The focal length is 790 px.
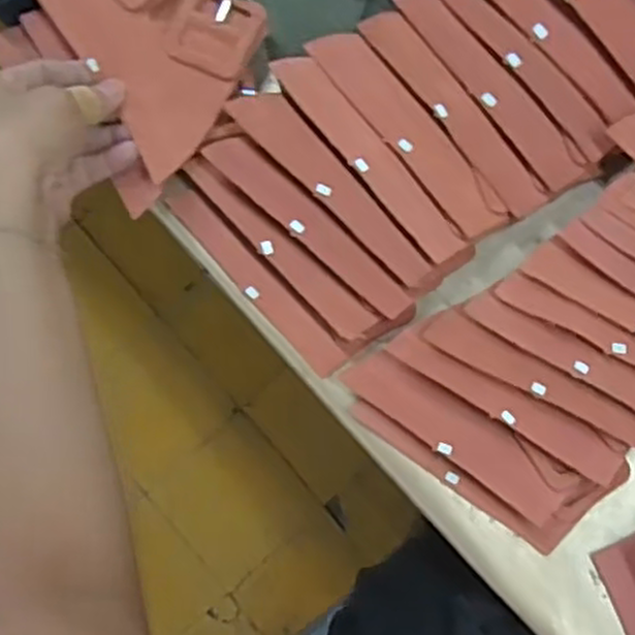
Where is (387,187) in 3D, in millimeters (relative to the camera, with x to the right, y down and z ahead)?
(40, -72, 451)

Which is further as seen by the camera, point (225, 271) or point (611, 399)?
point (225, 271)

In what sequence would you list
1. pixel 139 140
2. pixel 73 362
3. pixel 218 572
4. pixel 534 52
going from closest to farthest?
pixel 73 362 → pixel 534 52 → pixel 139 140 → pixel 218 572

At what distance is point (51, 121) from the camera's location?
44.1cm

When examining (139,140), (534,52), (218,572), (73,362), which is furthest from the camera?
(218,572)

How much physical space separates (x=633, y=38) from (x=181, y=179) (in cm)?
26.9

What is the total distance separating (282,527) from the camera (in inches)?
47.19

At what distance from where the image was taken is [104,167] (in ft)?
1.631

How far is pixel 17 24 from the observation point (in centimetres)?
53.5

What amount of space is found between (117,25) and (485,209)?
0.787 ft

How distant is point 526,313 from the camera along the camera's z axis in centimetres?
42.0

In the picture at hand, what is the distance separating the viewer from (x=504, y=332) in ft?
1.384

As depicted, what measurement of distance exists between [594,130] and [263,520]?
90.1 cm

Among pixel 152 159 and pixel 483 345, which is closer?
pixel 483 345

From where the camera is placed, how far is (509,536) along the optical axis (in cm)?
44.7

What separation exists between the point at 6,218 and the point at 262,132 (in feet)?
0.465

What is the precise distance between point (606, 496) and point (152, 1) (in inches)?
15.34

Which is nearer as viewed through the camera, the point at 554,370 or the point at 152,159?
the point at 554,370

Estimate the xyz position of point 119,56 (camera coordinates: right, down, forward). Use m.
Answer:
(-0.114, -0.151, 0.497)

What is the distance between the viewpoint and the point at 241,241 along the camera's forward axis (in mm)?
489

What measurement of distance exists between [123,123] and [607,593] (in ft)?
1.292

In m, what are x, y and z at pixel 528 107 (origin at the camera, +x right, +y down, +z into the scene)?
(0.119, -0.117, 0.448)

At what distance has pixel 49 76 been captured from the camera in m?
0.483
